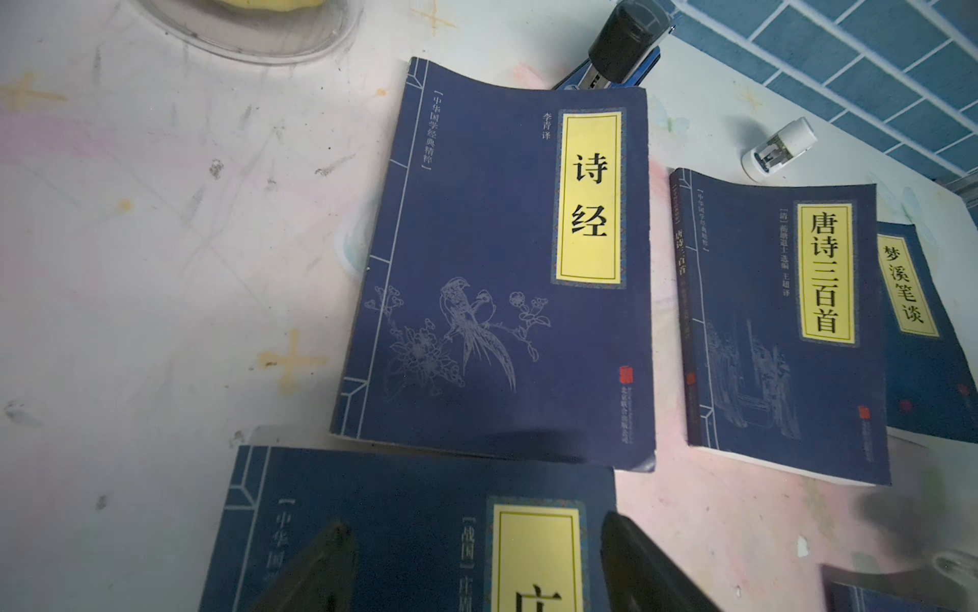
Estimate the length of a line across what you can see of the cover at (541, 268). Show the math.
Actual size ≈ 12.7 cm
Opposite edges: (371, 246), (649, 283)
Size in pixels = sqrt((649 - 371)^2 + (283 - 246)^2) = 280 px
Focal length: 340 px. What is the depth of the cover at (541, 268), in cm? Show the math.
Depth = focal length * actual size / size in pixels = 340 * 12.7 / 280 = 15.4 cm
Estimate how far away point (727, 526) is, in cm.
17.8
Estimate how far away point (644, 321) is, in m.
0.15
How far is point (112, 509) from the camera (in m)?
0.10
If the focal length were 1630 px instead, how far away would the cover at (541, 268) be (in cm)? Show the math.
Depth = focal length * actual size / size in pixels = 1630 * 12.7 / 280 = 73.9 cm
